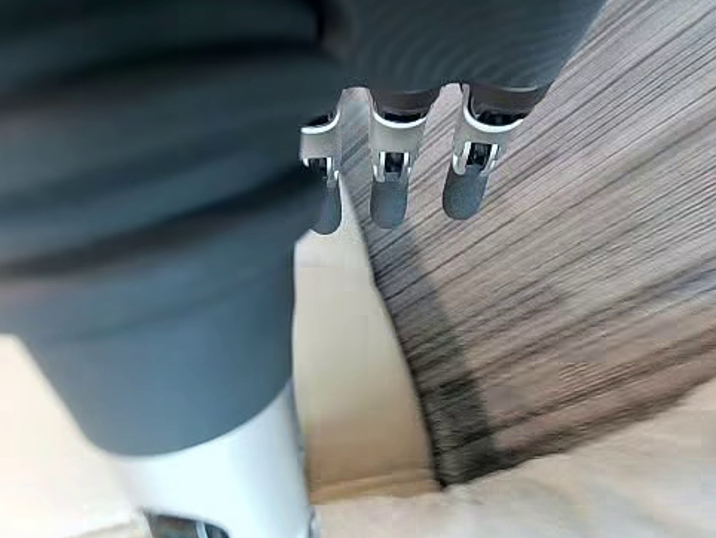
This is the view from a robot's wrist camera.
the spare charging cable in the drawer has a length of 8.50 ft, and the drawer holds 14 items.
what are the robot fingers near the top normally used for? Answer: gripping and holding things
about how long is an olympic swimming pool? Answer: an olympic swimming pool is 50 metres long.
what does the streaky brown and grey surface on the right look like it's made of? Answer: it looks like wood, or something with a wood-grain finish.
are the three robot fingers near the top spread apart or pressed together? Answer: spread apart
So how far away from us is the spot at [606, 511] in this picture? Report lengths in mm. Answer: 200
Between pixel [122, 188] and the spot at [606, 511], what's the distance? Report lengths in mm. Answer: 234
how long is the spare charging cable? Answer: the spare charging cable is 8.50 ft long.
